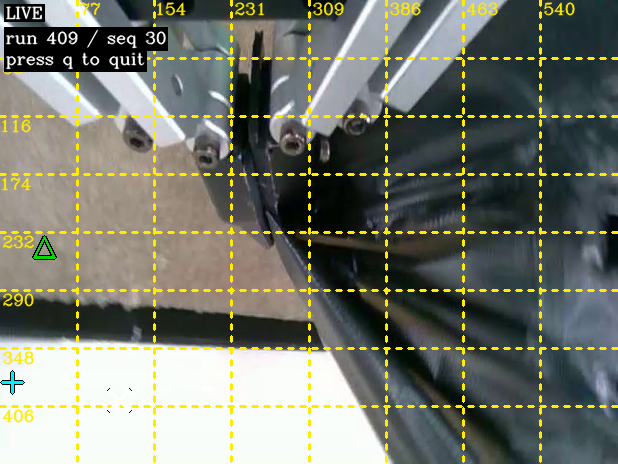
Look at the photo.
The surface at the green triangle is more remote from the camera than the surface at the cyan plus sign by 5.9 centimetres.
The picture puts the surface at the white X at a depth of 36.2 centimetres.
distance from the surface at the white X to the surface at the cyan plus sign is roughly 10.5 centimetres
